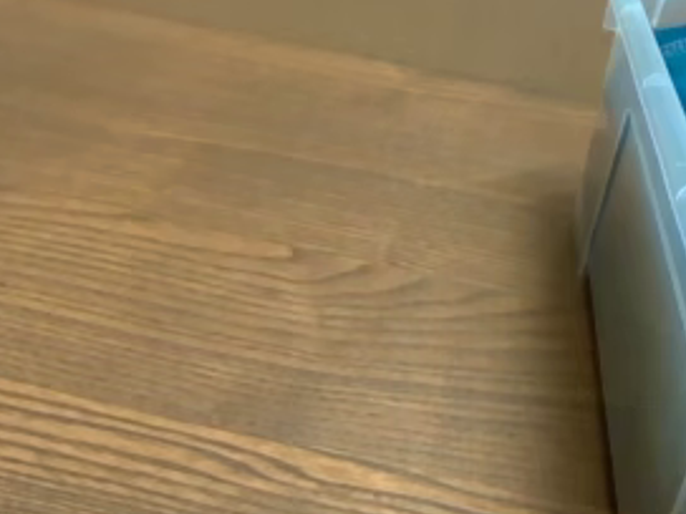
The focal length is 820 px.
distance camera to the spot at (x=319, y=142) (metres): 0.50
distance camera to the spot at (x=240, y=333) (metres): 0.36
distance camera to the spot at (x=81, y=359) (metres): 0.33
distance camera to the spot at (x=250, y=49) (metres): 0.60
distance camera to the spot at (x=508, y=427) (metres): 0.33
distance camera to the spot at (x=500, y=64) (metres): 0.61
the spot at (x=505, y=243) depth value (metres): 0.44
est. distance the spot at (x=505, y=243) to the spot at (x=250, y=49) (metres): 0.27
